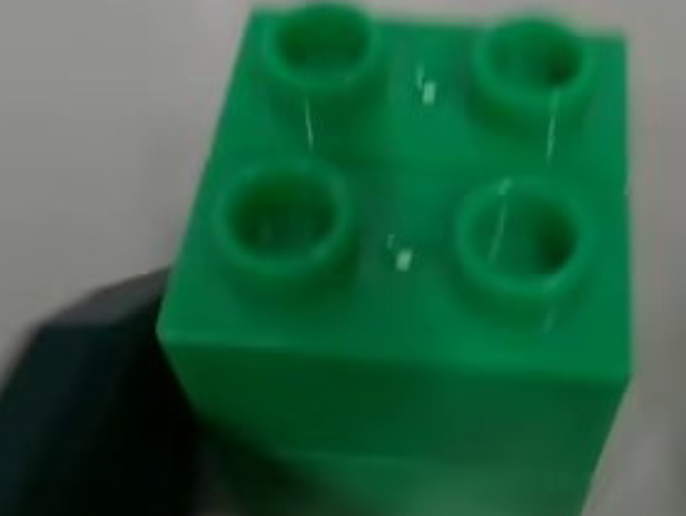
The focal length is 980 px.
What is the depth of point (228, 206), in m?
0.07
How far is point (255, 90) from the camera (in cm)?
7.9
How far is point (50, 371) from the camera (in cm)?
7.3
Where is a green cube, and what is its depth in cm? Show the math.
Location: (396, 322)
Endpoints: (181, 251), (627, 284)
Apparent span = sqrt((627 - 181)^2 + (284 - 251)^2) = 447 px
True span ≈ 3.2 cm
Depth = focal length * true span / apparent span = 980 * 3.2 / 447 = 7.0 cm
